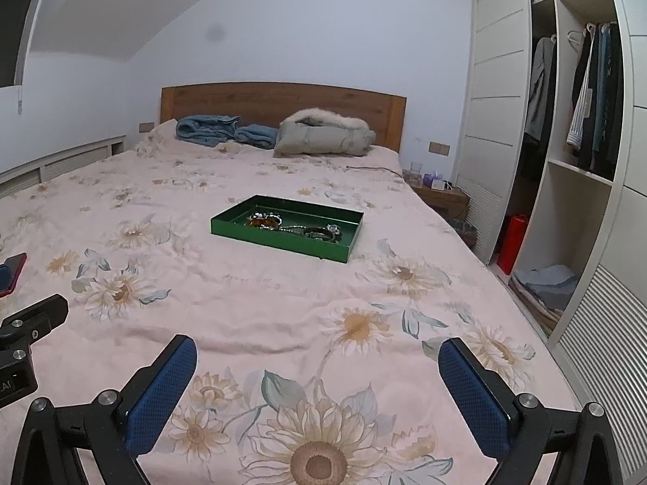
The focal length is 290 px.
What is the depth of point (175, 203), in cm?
73.8
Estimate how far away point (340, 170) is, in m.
1.398
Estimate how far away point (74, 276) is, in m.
0.367
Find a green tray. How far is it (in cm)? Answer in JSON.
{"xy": [294, 212], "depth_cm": 75.0}
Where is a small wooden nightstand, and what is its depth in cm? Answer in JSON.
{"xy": [451, 204], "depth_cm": 170.8}
